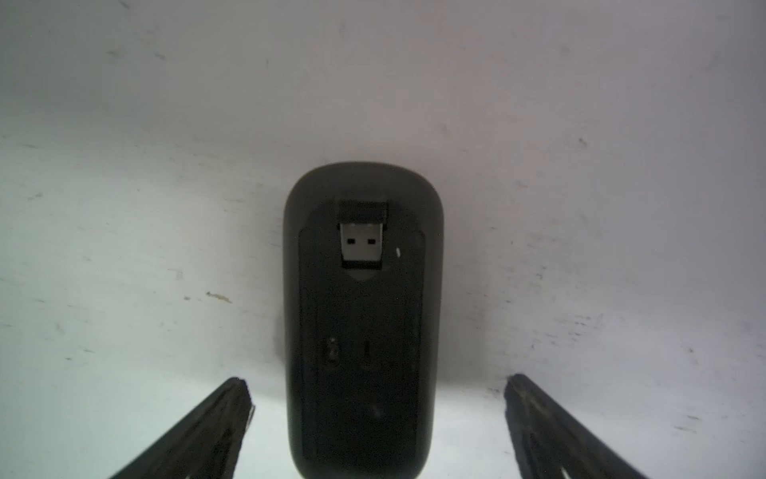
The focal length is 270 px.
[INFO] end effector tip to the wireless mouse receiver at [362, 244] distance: 5.0 centimeters
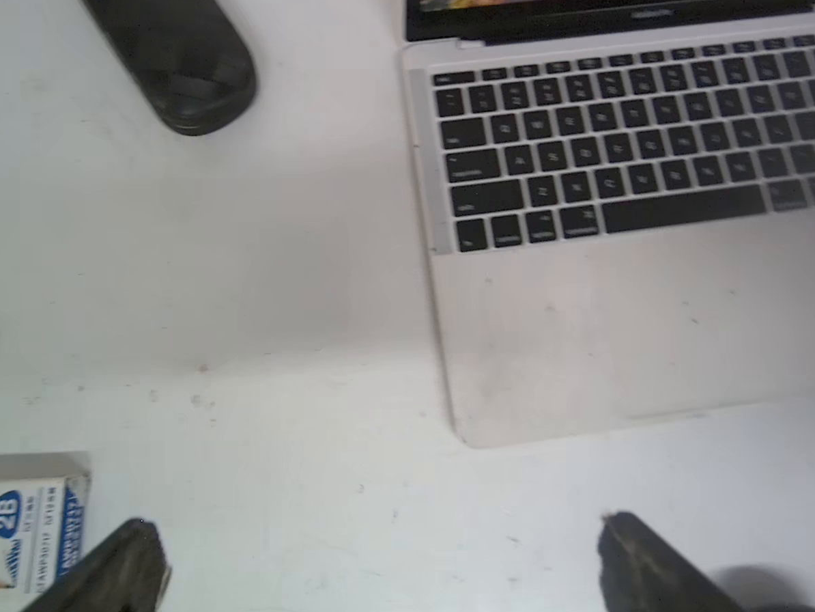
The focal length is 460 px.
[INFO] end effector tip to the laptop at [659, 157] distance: 25.2 centimeters
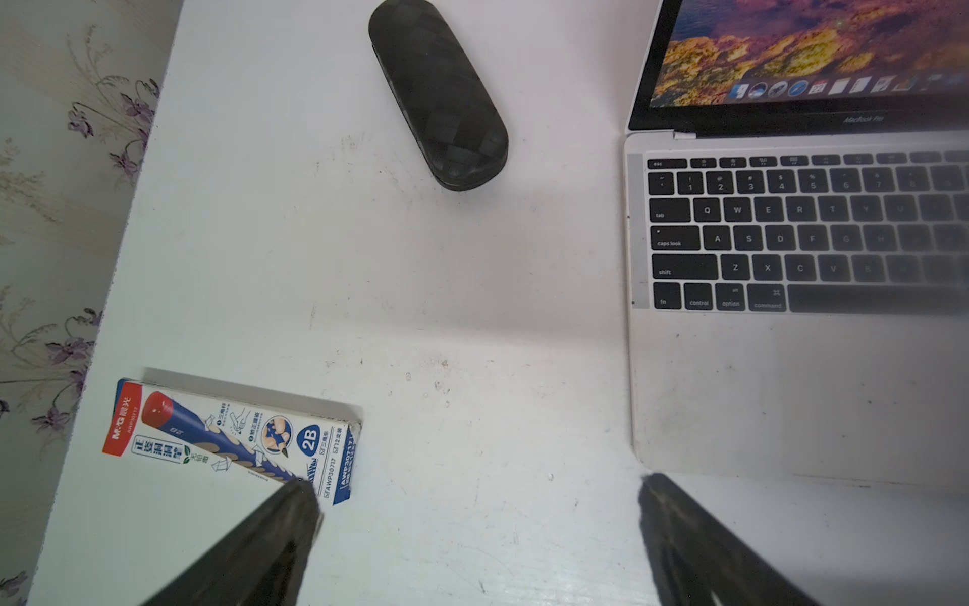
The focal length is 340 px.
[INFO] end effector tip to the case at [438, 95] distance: 23.7 centimeters
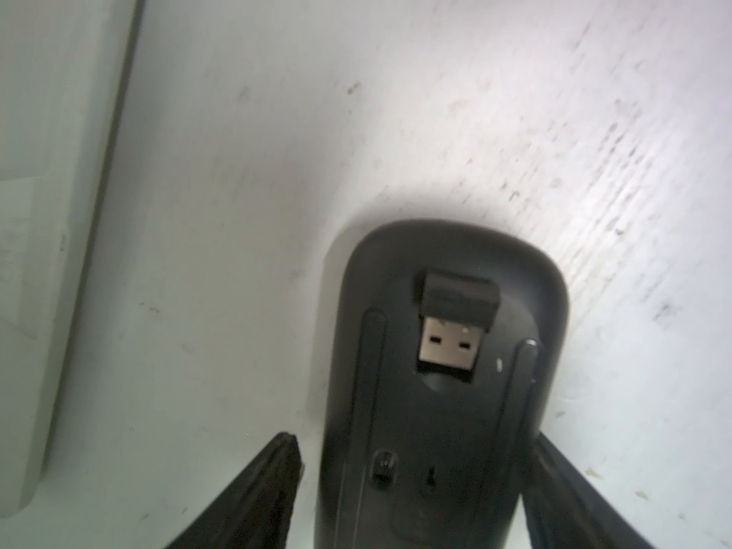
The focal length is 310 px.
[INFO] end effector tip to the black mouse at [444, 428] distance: 2.8 centimeters
